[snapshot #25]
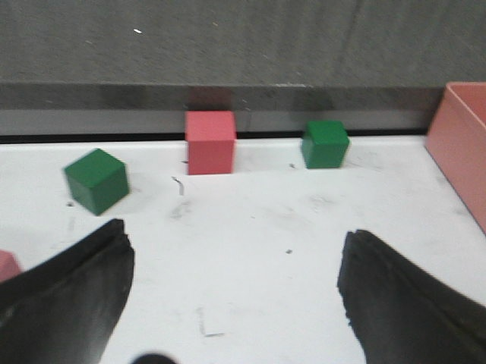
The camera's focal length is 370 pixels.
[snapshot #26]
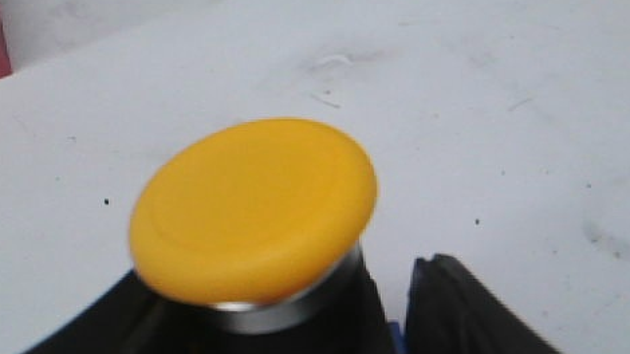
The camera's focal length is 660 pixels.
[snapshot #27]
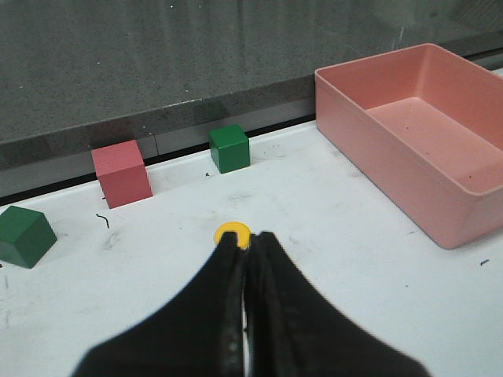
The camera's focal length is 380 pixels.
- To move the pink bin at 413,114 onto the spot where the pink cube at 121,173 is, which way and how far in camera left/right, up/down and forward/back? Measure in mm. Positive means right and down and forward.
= -450, +103, -186
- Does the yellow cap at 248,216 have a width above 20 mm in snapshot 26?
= Yep.
